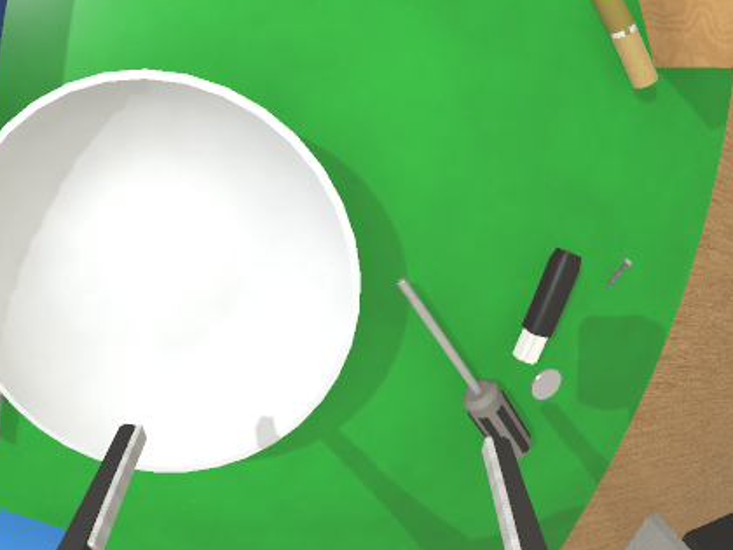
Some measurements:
The 3D distance between the bowl seen at column 156, row 269 and the screwdriver seen at column 480, row 393 comes to 0.16 meters.
The distance between the lens and point column 222, row 268 is 0.18 meters.
The camera is separated from the bowl seen at column 156, row 269 by 0.18 meters.
A string stretched from point column 2, row 107 to the plug seen at column 547, row 304 would measure 0.25 meters.
The depth of the screwdriver seen at column 480, row 393 is 0.22 meters.
The estimated depth of the coin seen at column 545, row 383 from the camera is 0.24 meters.
